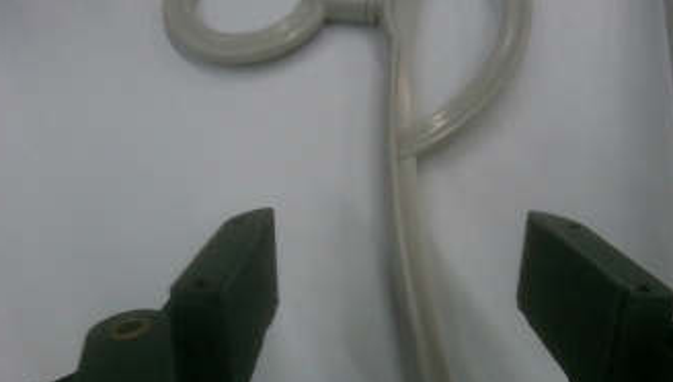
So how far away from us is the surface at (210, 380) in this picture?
Looks like 2.6 in.

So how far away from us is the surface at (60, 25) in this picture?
Looks like 7.0 in.

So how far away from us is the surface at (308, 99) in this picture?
Looks like 6.3 in.

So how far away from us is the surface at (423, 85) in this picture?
Looks like 6.3 in.

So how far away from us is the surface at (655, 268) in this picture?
Looks like 5.1 in.

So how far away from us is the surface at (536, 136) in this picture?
Looks like 5.9 in.

